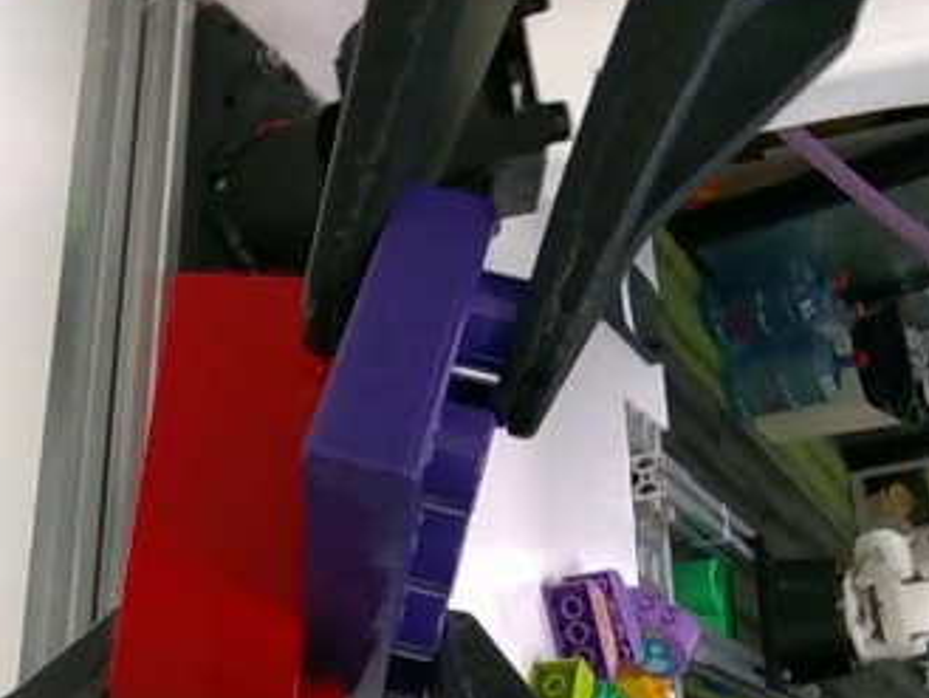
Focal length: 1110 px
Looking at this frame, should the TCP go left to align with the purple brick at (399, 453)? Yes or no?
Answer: no
